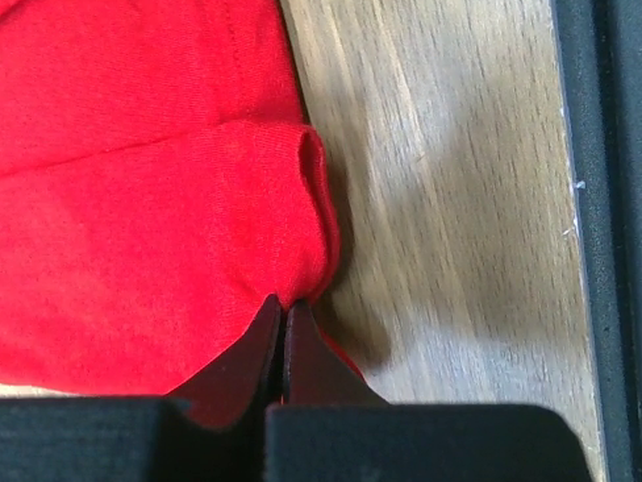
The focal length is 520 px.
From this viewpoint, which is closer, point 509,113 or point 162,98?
point 509,113

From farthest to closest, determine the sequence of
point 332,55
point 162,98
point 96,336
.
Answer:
point 96,336 > point 162,98 > point 332,55

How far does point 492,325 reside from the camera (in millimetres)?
141

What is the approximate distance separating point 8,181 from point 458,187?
18.2 centimetres

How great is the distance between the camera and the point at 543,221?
12.6 centimetres

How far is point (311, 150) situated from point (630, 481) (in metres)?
0.124

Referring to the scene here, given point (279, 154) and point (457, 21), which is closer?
point (457, 21)

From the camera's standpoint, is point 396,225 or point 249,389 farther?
point 396,225

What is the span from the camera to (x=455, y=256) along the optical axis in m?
0.139

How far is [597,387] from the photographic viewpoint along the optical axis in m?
0.134

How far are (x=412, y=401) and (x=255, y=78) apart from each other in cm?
10.8

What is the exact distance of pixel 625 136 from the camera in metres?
0.113

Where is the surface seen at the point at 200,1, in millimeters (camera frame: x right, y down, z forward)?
(-35, -69, 146)

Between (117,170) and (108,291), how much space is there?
5.2 centimetres

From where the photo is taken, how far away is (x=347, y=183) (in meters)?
0.147

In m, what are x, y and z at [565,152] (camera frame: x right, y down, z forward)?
(0.056, -0.020, 0.119)

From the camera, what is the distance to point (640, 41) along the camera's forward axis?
0.107 meters

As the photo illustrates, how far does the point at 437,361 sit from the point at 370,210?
0.049 m

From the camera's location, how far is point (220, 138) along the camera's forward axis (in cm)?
15.6

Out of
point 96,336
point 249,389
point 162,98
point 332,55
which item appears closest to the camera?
point 249,389

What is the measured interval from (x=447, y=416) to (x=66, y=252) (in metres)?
0.206

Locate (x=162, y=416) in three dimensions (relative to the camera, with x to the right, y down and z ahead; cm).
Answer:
(-1.2, 1.3, 3.8)

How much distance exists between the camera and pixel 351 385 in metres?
0.084
